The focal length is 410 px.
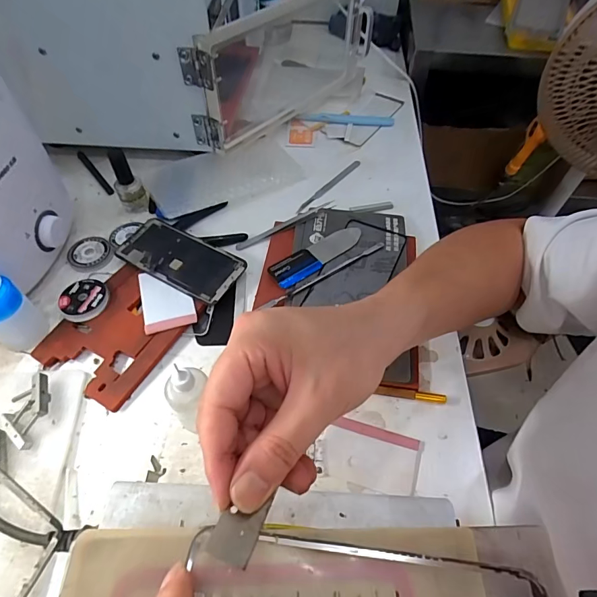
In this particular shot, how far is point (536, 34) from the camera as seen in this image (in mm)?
627

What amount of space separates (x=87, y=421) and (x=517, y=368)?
3.794ft

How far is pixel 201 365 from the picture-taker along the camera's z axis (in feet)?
1.291

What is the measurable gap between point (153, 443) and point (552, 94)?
2.430 ft

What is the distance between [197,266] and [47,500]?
9.58 inches

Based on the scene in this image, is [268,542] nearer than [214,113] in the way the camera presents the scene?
Yes

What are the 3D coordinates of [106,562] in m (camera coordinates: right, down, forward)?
(-0.080, 0.110, 0.169)

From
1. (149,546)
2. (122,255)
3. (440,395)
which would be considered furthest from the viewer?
(122,255)

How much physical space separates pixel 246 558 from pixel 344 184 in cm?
45.6

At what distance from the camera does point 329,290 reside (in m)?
0.432

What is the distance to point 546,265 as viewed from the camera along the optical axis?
0.321m

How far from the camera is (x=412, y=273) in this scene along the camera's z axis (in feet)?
0.908

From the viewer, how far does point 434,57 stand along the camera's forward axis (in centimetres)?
65.5

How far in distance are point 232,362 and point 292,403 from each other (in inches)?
1.36

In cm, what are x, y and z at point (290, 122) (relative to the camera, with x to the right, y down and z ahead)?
(-1.1, -26.0, 60.3)

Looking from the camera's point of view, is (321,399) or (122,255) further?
(122,255)

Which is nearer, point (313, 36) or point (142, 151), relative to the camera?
point (142, 151)

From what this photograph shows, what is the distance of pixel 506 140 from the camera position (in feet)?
2.536

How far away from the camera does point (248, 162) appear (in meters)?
0.525

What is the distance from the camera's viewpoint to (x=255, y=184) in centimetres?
51.4

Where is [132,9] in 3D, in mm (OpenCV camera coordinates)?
(-169, -295, 415)

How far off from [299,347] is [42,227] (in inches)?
13.72

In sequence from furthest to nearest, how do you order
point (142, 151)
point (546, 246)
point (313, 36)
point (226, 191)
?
point (313, 36), point (142, 151), point (226, 191), point (546, 246)
